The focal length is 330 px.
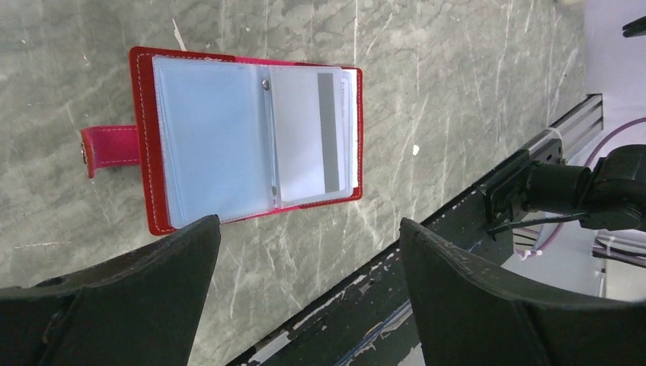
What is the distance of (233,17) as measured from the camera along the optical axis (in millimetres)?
203

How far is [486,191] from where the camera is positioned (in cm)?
38.8

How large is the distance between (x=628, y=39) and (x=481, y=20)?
1.163ft

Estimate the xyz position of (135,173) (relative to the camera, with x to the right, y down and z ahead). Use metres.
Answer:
(-0.105, -0.006, 0.183)

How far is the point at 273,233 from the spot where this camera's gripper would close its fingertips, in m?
0.095

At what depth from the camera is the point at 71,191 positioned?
168 mm

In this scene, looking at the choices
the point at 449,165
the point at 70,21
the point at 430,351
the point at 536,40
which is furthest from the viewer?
the point at 536,40

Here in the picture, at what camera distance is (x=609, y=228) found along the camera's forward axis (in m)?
0.350

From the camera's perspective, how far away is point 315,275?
26.4cm

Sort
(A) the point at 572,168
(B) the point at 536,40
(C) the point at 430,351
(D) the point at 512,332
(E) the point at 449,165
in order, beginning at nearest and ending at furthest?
(D) the point at 512,332
(C) the point at 430,351
(E) the point at 449,165
(A) the point at 572,168
(B) the point at 536,40

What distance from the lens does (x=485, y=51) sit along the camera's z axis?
36.1 cm

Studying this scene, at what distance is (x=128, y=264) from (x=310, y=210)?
0.171m

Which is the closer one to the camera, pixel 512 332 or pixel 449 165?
pixel 512 332

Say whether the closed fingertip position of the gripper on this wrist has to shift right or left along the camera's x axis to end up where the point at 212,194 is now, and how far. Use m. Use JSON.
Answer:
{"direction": "left", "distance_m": 0.060}

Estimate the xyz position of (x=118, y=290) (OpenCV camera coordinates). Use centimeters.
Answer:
(-4.7, 2.4, 7.6)

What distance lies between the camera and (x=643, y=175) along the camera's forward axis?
32.7 cm

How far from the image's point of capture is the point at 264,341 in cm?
24.7

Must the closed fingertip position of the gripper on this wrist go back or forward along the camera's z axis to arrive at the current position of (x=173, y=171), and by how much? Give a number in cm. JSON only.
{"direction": "forward", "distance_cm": 3.5}

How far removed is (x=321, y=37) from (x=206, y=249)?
17.8cm

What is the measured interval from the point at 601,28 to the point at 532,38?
0.754 feet

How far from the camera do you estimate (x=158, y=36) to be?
0.182m

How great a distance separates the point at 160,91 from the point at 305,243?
0.473 ft

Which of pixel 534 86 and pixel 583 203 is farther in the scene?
pixel 534 86

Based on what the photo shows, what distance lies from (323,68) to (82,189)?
0.532ft

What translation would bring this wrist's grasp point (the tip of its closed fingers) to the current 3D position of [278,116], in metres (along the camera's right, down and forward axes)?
(-0.023, -0.063, 0.067)

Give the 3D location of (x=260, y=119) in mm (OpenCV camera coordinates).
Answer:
(-40, -42, 211)
